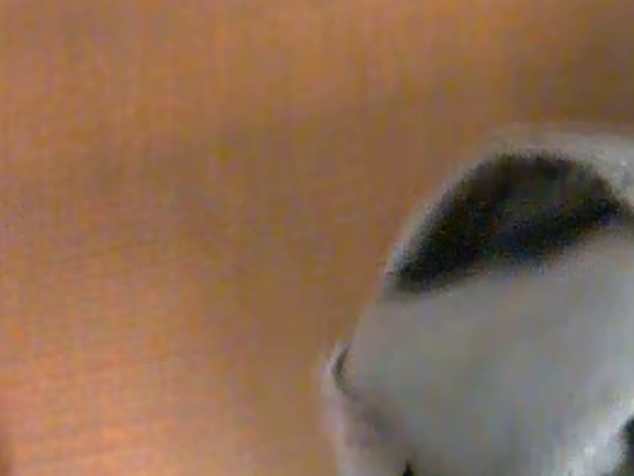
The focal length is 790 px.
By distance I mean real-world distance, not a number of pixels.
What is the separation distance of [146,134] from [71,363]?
2.93 inches

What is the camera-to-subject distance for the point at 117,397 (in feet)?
0.878

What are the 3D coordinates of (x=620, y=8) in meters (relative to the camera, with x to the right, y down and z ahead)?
(0.099, -0.075, 0.240)

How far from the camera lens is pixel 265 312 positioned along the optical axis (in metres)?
0.260

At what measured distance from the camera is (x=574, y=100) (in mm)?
243

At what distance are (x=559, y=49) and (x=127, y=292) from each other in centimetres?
15.8

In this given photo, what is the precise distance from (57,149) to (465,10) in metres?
0.137

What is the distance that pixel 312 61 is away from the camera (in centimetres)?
25.8

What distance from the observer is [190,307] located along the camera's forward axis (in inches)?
10.40

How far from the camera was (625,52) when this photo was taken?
240 millimetres

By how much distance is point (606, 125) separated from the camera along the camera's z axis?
0.241m

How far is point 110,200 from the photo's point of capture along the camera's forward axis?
269 millimetres

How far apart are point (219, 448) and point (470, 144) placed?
0.402ft

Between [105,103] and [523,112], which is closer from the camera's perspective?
[523,112]

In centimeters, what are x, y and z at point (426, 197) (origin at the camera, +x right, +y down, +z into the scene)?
(3.5, -1.3, 24.9)

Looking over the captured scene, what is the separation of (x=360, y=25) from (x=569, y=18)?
68 millimetres

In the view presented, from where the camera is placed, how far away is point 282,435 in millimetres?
259

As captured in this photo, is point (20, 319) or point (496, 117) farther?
point (20, 319)

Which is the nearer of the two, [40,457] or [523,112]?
[523,112]

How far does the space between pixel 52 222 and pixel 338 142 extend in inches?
3.67

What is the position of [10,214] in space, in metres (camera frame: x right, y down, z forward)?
(-0.093, -0.008, 0.274)
